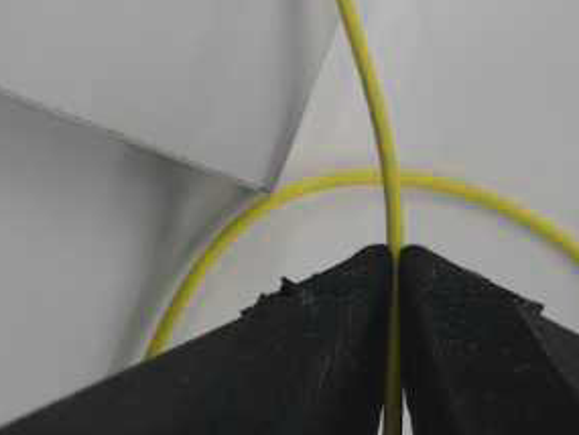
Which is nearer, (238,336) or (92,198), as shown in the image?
(238,336)

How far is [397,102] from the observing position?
0.208 m

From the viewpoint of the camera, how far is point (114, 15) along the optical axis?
0.187 meters

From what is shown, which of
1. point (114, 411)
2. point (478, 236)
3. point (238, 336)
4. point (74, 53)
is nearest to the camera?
point (114, 411)

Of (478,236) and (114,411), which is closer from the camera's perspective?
(114,411)

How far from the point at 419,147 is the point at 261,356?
11.0 cm

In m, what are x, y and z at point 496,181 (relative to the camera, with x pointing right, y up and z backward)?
(0.034, 0.006, -0.210)

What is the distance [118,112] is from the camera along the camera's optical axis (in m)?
0.187

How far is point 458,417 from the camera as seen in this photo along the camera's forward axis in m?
0.091

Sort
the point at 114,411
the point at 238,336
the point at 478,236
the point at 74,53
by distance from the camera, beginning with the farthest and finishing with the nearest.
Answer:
the point at 478,236 → the point at 74,53 → the point at 238,336 → the point at 114,411

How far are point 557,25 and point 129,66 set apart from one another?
0.235 feet

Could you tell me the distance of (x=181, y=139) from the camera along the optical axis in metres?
0.187

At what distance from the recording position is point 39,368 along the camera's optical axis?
203 millimetres

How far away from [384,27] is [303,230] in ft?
0.116

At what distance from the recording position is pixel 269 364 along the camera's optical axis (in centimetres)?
10.1

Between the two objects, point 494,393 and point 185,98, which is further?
point 185,98

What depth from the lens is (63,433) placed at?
0.271 feet

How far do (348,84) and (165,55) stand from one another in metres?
0.033

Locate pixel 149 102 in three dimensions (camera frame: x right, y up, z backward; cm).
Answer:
(-2.0, 1.6, -18.7)

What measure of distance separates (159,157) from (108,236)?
0.015m

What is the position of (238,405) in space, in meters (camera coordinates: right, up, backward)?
(-0.003, -0.013, -0.089)

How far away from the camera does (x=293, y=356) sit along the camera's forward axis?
0.104 m

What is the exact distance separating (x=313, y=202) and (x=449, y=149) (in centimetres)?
2.4
